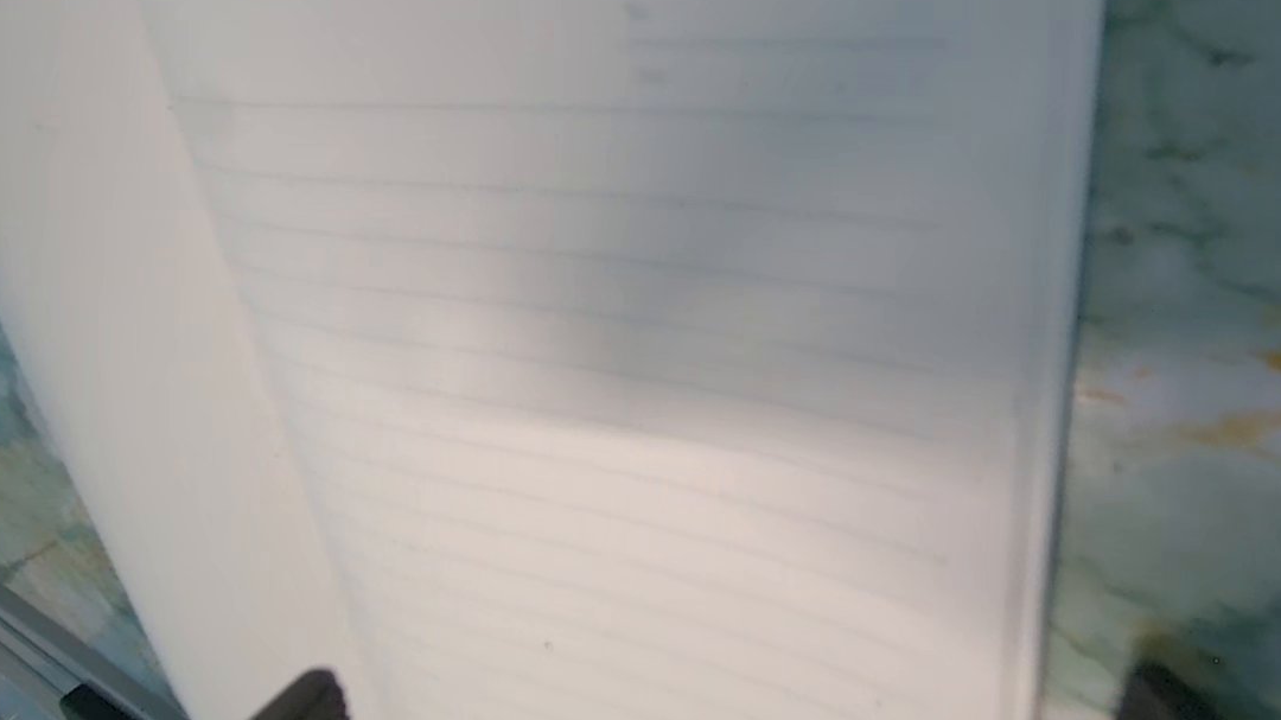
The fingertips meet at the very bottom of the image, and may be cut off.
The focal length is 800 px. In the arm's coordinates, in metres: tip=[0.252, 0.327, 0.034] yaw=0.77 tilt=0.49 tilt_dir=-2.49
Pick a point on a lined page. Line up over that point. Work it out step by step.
Lined page: pixel (639, 365)
Where the gripper would land: (779, 587)
Offset right in the picture ≈ -0.022 m
Offset up in the picture ≈ 0.028 m
Picture right, in the arm's axes = (cos(yaw), sin(yaw)) = (cos(0.77), sin(0.77)) = (0.718, 0.696)
Picture up, in the arm's axes = (-sin(yaw), cos(yaw)) = (-0.696, 0.718)
Move = offset right × picture right + offset up × picture up = -0.022 × (0.718, 0.696) + 0.028 × (-0.696, 0.718) = (-0.035, 0.005) m
New position = tip + move = (0.252, 0.327) + (-0.035, 0.005) = (0.217, 0.332) m
Length of the move = √((-0.035)² + 0.005²) = 0.035 m
Already lined up (within 0.02 m)? 0.035 ≥ 0.02, so no
